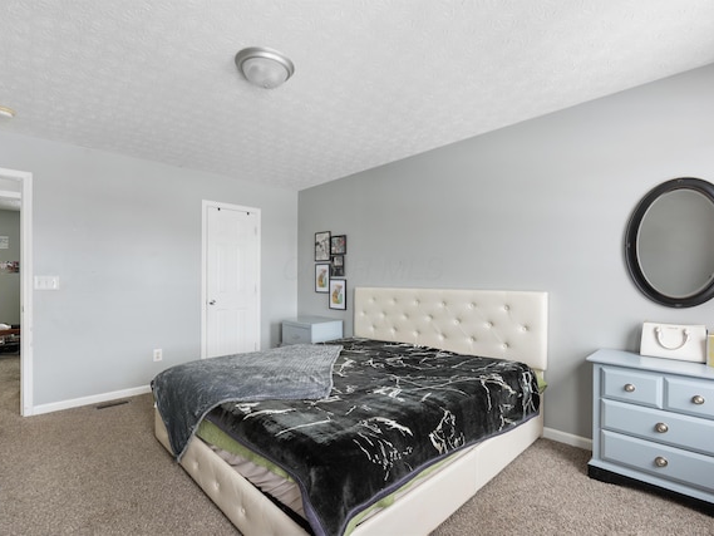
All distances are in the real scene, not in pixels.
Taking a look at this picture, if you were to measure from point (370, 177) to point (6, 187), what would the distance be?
4484 millimetres

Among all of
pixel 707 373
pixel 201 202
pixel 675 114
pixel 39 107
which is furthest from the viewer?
pixel 201 202

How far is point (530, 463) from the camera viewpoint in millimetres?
2334

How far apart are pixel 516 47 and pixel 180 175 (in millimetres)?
3478

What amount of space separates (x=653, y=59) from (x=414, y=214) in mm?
2025

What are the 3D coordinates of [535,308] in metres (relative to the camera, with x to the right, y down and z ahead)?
(1.32, 0.30, 2.67)

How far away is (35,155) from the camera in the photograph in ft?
10.5

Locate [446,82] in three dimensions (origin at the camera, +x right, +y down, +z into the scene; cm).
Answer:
(56, -116, 225)

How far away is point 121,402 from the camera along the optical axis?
3.48m

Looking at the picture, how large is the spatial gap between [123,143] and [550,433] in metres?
4.31

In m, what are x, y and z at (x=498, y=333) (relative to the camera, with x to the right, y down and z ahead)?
(1.12, 0.51, 2.84)

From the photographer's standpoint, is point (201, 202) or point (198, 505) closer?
point (198, 505)

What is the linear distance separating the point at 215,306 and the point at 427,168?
2.83m

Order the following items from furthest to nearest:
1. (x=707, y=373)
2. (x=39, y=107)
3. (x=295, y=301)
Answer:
(x=295, y=301), (x=39, y=107), (x=707, y=373)

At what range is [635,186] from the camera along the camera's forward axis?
2346 mm

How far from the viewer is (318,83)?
7.46ft

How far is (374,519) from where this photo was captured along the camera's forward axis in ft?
4.56

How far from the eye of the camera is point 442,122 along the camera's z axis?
284 centimetres

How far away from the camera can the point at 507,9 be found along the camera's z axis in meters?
1.63

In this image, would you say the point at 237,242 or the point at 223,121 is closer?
the point at 223,121

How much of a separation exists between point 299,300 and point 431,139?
2793mm

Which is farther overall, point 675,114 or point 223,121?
point 223,121

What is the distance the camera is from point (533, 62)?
2.04 m
